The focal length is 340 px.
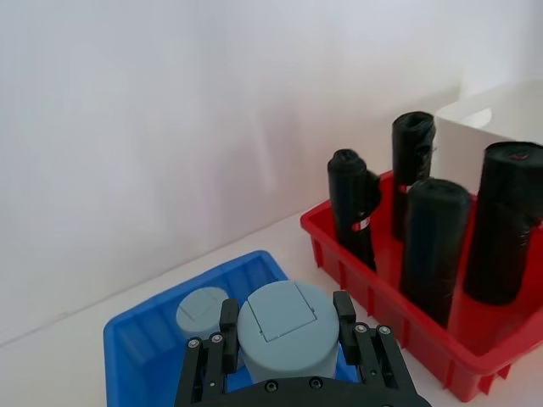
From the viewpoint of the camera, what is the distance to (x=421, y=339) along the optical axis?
283 mm

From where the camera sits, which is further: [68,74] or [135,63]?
[135,63]

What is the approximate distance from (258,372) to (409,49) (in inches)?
19.61

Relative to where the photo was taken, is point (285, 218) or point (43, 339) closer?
point (43, 339)

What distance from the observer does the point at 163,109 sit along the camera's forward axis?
375 mm

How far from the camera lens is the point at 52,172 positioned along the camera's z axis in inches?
13.75

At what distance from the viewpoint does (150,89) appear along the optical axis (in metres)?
0.360

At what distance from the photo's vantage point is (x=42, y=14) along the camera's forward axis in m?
0.295

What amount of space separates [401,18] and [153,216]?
1.422 ft

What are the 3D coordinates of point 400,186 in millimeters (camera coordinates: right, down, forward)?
(144, -14, 376)

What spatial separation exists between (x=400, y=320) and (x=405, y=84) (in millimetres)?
373

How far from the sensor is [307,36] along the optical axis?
0.416 m

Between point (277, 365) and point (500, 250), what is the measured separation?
0.793 feet

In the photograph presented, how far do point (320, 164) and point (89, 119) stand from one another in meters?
0.312

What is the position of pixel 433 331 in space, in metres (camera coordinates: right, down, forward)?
(0.121, 0.101, 0.250)

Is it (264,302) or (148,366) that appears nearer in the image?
(264,302)

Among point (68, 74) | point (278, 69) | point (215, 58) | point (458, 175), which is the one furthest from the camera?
point (458, 175)

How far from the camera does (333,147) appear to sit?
1.666 feet

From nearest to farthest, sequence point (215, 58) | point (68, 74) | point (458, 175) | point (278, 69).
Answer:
1. point (68, 74)
2. point (215, 58)
3. point (278, 69)
4. point (458, 175)

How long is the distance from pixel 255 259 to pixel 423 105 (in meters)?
0.401

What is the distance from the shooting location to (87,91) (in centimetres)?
33.4

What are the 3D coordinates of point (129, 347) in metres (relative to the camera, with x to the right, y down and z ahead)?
(-0.138, 0.143, 0.320)

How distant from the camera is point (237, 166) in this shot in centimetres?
44.8
